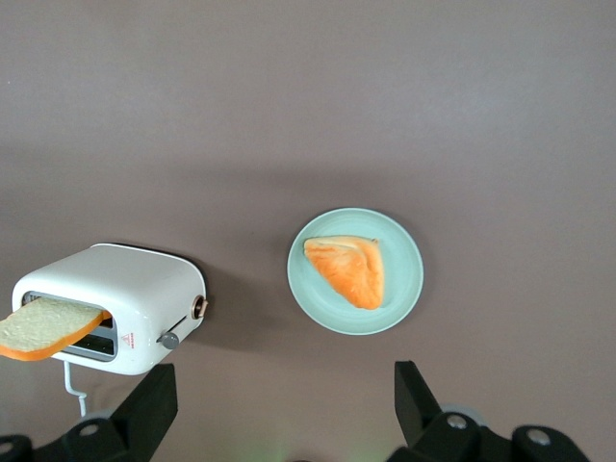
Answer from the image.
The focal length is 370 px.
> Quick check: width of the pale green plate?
7.9 in
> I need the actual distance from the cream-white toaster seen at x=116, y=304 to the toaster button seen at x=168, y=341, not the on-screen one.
3.2 in
